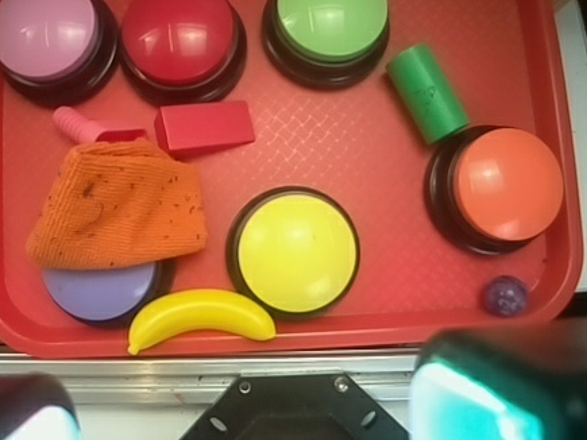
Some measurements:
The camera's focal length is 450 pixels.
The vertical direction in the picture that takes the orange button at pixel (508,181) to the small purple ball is down.
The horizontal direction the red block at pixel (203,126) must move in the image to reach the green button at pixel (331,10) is right.
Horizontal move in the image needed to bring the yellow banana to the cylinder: right.
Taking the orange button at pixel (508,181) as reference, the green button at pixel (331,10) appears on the left side in the photo.
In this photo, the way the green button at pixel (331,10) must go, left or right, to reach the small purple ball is right.
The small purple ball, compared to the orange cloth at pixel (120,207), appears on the right side in the image.
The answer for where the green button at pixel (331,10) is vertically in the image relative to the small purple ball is up.
